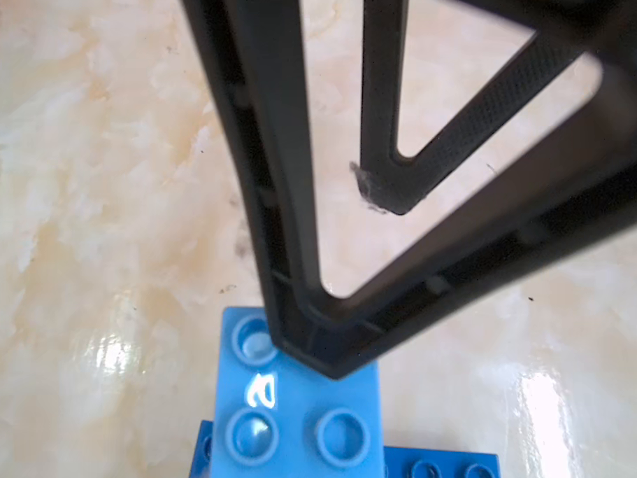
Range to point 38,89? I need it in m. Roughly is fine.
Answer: 0.25
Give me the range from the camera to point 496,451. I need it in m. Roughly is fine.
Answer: 0.17
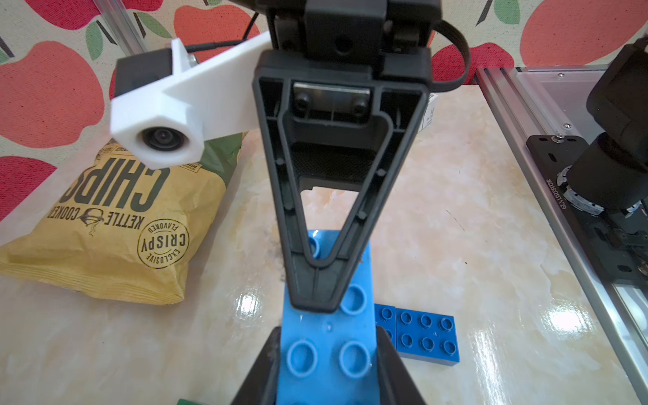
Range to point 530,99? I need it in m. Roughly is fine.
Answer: 0.41
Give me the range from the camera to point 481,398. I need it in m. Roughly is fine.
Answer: 0.19
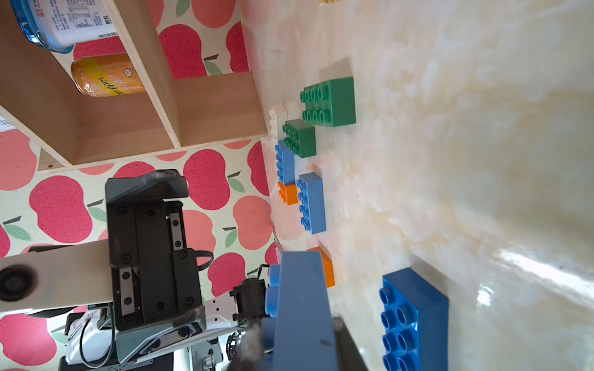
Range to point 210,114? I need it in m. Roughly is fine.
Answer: 0.65
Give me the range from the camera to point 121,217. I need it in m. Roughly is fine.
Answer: 0.21
